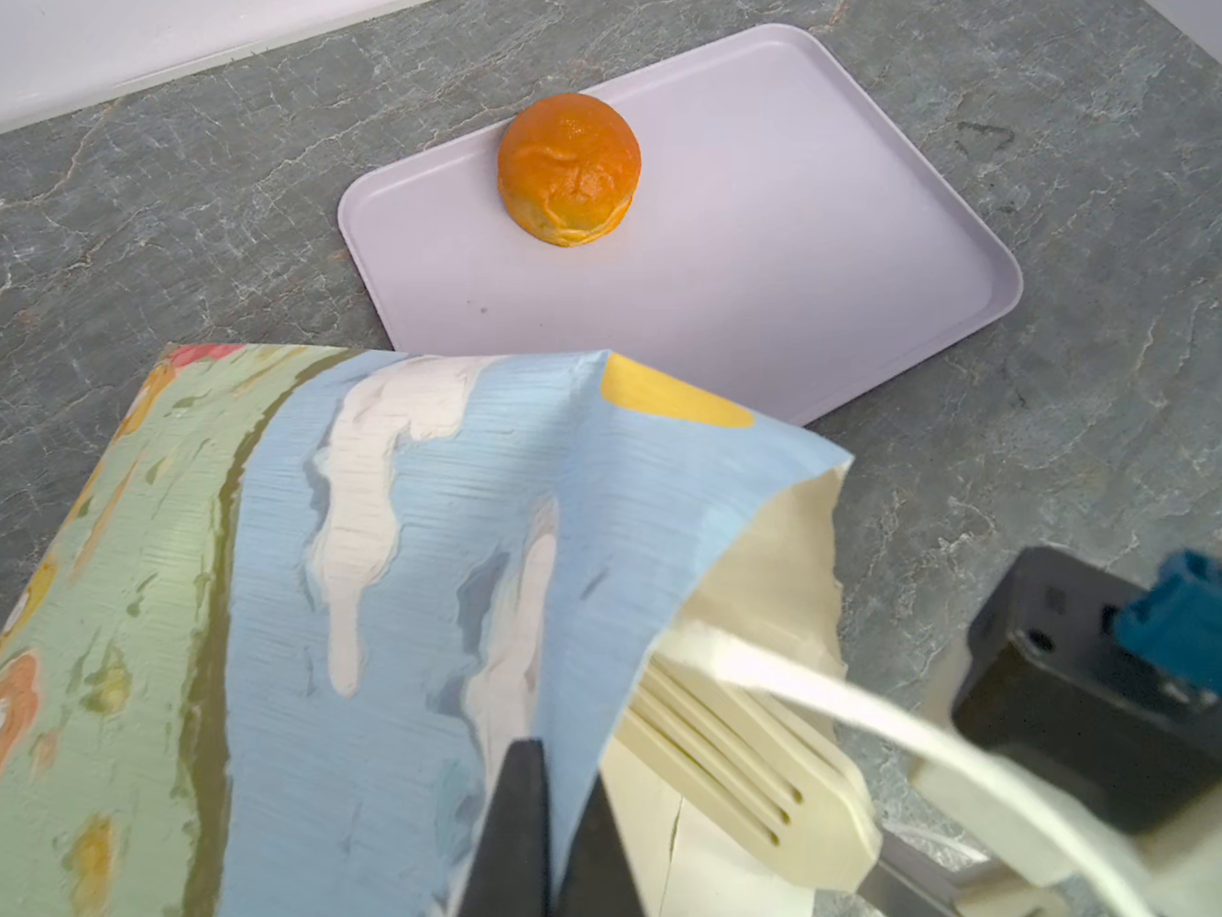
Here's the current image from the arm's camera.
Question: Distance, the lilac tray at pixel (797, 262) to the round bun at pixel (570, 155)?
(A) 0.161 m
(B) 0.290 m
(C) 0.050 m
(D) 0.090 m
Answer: A

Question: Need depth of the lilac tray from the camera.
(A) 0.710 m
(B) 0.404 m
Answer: B

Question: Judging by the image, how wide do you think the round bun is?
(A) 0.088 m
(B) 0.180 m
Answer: A

